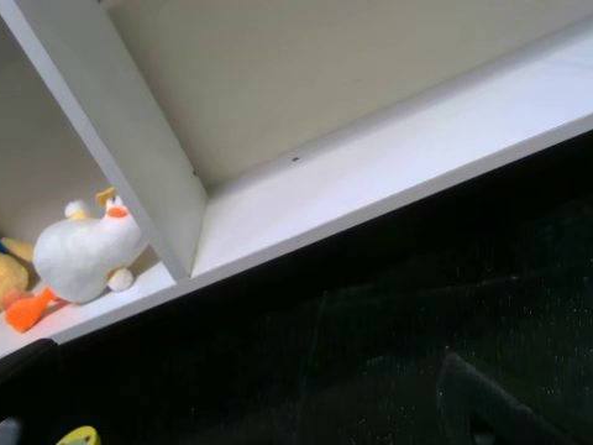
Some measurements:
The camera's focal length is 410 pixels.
What is the true 3D distance from point (203, 355) to point (304, 401)?
A: 39 cm
B: 22 cm
C: 12 cm
C
Which one is closer to the lens, point (110, 97) or point (67, 160), in this image?
A: point (67, 160)
B: point (110, 97)
B
Please compare point (176, 188) and point (226, 66) and say which is nearer to the camera.
A: point (226, 66)
B: point (176, 188)
B
What is the distance between the camera and point (304, 401)?
A: 30 cm
B: 67 cm
C: 99 cm
D: 45 cm
A
how far point (67, 160) from point (110, 97)
A: 2 cm
B: 7 cm
C: 3 cm
D: 16 cm
D
What distance is point (203, 355) from the camera at?
A: 76 cm
B: 307 cm
C: 38 cm
D: 153 cm
C
How much distance separates the camera from point (172, 38)?
A: 62 cm
B: 43 cm
B
